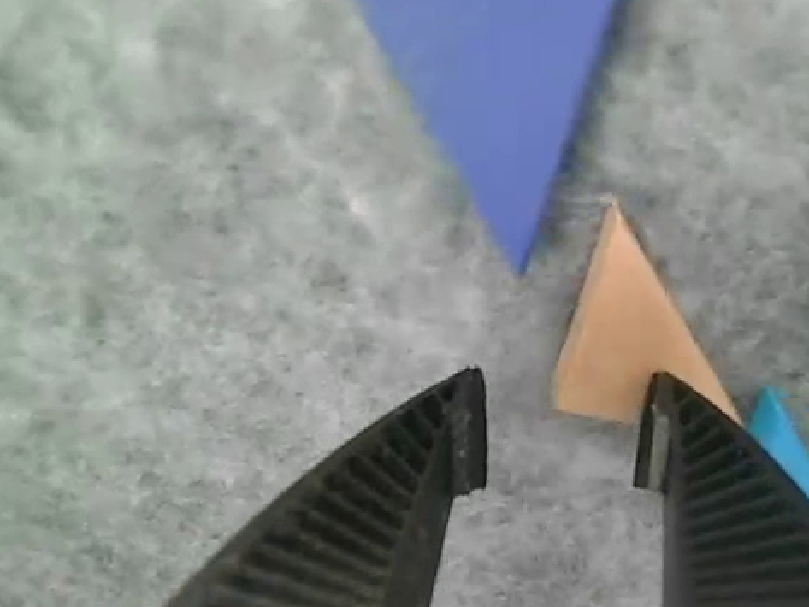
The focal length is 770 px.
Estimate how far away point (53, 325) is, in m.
0.124
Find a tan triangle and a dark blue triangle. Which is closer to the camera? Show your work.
Tan triangle: at (630, 334), depth ~ 12.0 cm
Dark blue triangle: at (486, 5), depth ~ 9.8 cm
Comparison: 9.8 < 12.0
Closer to the camera: dark blue triangle
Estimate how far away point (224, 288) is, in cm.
12.2
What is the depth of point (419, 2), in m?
0.097
